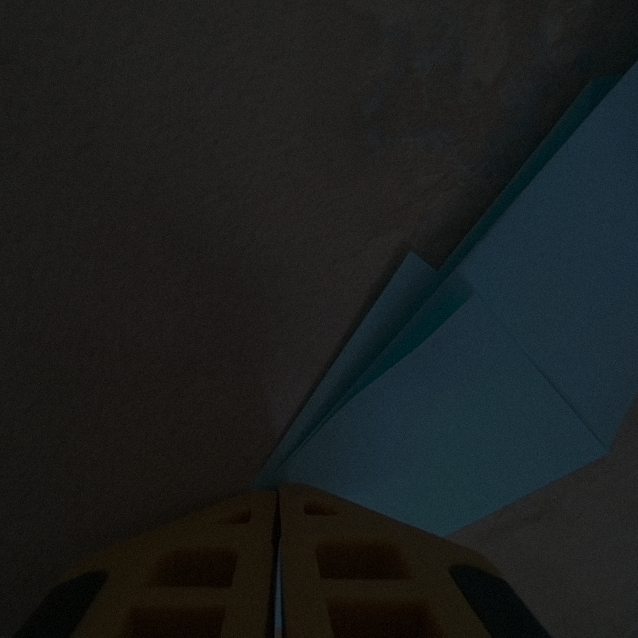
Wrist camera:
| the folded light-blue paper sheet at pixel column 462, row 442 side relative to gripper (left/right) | right |
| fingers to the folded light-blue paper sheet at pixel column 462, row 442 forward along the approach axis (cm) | 1.9 |
